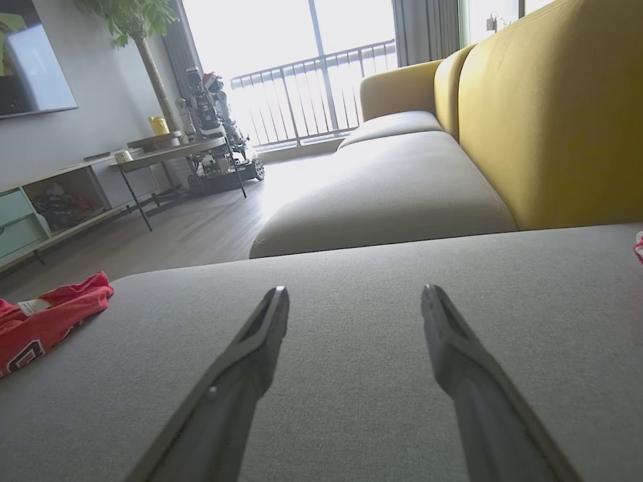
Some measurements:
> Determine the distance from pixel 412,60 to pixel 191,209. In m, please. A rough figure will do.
Somewhere around 2.22 meters.
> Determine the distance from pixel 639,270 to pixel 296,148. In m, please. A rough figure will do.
Somewhere around 3.36 meters.
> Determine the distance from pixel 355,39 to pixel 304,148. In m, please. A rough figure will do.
Somewhere around 1.10 meters.
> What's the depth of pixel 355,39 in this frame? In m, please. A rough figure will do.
3.00 meters from the camera.
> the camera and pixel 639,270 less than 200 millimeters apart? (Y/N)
N
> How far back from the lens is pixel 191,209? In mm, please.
Pixel 191,209 sits about 2467 millimeters away.
